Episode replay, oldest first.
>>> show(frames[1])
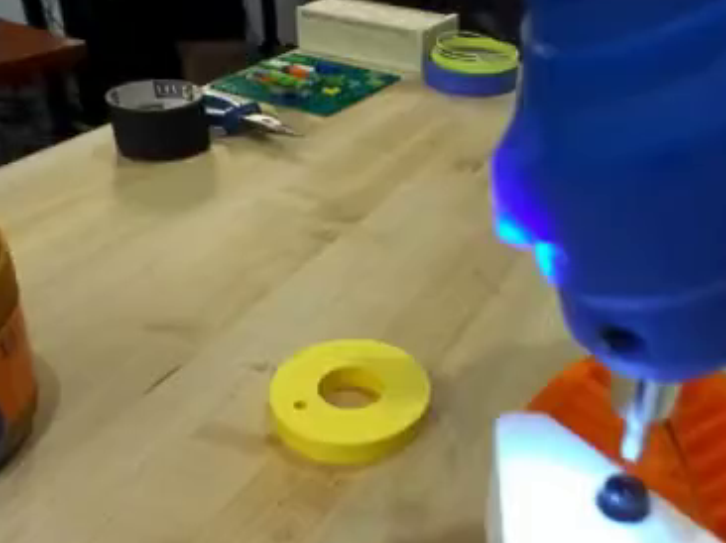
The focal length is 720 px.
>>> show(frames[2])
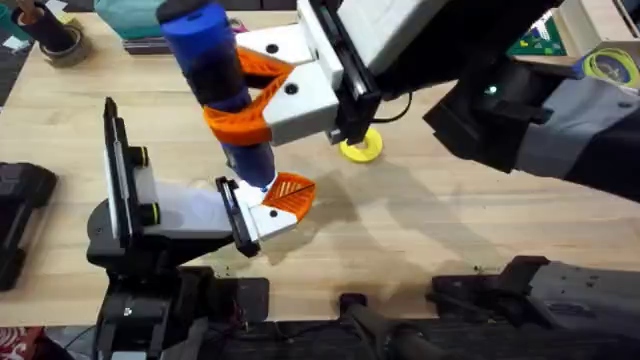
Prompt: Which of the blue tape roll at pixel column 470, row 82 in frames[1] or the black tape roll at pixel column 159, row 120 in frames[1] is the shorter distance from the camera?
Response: the black tape roll

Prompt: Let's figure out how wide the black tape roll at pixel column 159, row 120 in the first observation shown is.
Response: 8.3 centimeters

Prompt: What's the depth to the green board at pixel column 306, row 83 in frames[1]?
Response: 85.1 centimeters

